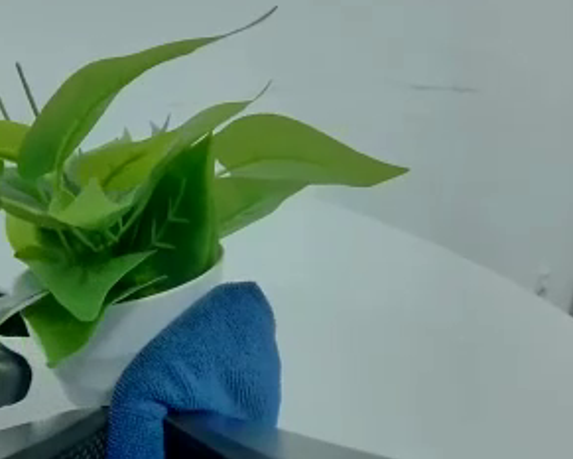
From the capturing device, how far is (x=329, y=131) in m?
0.854

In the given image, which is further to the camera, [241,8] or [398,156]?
[398,156]

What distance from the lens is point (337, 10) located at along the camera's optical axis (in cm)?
78.7

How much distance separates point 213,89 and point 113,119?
28.1 centimetres

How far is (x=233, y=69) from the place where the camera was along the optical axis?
75.0cm

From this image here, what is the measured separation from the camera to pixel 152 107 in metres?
0.710

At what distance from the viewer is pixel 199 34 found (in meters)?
0.704

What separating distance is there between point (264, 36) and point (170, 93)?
29.3 cm

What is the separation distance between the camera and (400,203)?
3.150 ft

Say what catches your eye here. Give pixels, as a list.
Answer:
- leaves [113, 207]
- blue cloth [203, 355]

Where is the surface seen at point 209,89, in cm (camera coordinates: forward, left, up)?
(74.5, 17.6, 37.0)

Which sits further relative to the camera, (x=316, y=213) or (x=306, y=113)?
(x=306, y=113)

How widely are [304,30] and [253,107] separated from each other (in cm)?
25.6

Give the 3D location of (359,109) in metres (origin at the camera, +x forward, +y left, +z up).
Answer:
(0.863, -0.213, 0.324)

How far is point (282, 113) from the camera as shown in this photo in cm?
81.2

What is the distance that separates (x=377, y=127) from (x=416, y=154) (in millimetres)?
150

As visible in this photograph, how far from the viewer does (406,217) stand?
977 millimetres
